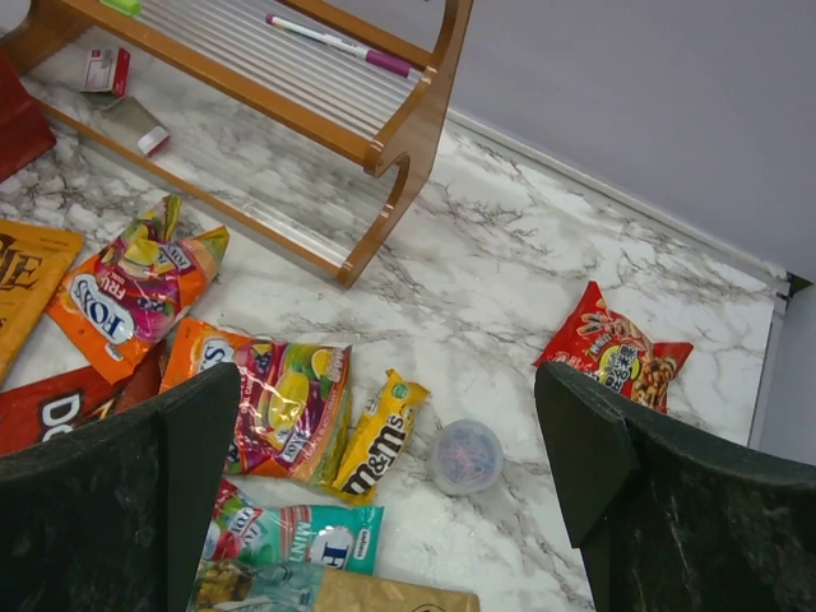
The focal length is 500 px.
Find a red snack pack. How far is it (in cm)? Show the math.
Location: (615, 357)
Opposite edges: (564, 323), (679, 371)
Size in the image = sqrt((679 - 564)**2 + (371 - 323)**2) = 125 px
Physical size ~ 12.0 cm
Distance from the camera = focal length * physical size / size in the image = 500 * 12.0 / 125 = 48.0 cm
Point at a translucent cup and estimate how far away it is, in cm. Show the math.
Location: (467, 455)
Opposite edges: (455, 420), (473, 492)
Size in the image = sqrt((473 - 455)**2 + (492 - 420)**2) = 74 px
Physical size ~ 6.0 cm
Distance from the camera = focal length * physical size / size in the image = 500 * 6.0 / 74 = 40.5 cm
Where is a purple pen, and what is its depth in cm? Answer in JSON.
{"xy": [338, 41], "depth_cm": 44.9}
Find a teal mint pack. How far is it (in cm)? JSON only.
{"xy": [306, 536], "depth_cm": 38.3}
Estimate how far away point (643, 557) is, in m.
0.084
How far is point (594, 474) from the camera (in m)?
0.104
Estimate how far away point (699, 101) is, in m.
0.505
